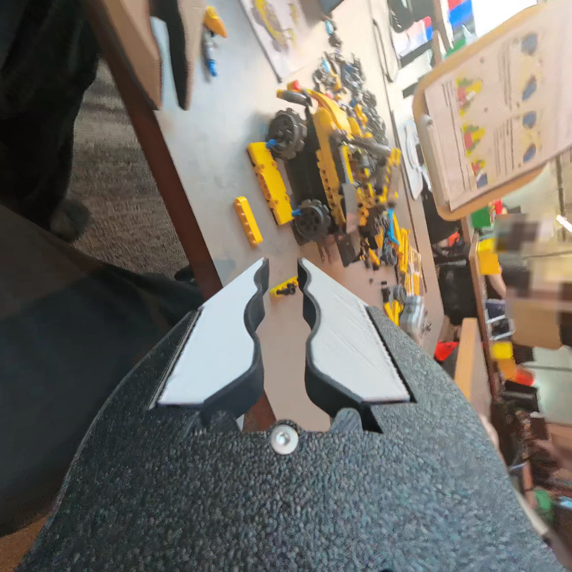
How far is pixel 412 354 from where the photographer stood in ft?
0.25

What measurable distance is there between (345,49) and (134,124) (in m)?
0.41

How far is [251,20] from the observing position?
227 millimetres

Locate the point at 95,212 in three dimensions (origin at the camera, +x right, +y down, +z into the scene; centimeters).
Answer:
(-53.9, -20.6, 67.8)

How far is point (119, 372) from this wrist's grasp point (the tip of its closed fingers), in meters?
0.17

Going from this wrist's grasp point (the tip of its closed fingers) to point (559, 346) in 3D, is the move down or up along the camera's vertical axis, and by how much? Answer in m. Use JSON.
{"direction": "down", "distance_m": 0.394}

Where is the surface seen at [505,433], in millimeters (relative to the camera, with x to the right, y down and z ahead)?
(673, 451, 736)

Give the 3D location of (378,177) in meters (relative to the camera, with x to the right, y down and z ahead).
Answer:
(0.082, -0.097, 0.214)

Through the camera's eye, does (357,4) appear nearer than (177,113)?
No

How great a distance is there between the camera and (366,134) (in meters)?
0.26

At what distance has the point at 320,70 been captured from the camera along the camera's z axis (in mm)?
306

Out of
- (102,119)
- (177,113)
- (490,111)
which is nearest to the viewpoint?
(177,113)

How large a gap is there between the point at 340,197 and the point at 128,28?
18.0 centimetres

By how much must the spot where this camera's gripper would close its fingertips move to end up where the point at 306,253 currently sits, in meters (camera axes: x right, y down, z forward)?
(0.022, -0.021, 0.106)

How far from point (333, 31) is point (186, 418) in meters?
0.51

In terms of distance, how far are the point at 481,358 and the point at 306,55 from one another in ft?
2.83

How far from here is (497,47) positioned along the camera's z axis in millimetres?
427

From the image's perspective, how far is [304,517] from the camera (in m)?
0.04

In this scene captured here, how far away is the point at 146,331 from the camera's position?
8.97 inches

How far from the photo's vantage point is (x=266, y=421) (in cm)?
21.0

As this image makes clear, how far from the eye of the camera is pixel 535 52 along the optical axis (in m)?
0.43

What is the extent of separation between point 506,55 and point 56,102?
73.1cm

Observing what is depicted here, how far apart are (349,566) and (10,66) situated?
16.91 inches

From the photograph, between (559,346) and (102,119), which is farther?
(559,346)

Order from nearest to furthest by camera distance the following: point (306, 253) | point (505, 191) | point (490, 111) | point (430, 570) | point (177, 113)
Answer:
1. point (430, 570)
2. point (177, 113)
3. point (306, 253)
4. point (490, 111)
5. point (505, 191)

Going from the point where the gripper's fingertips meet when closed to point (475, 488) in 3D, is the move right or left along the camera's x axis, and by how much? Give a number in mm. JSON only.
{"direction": "right", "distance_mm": 38}
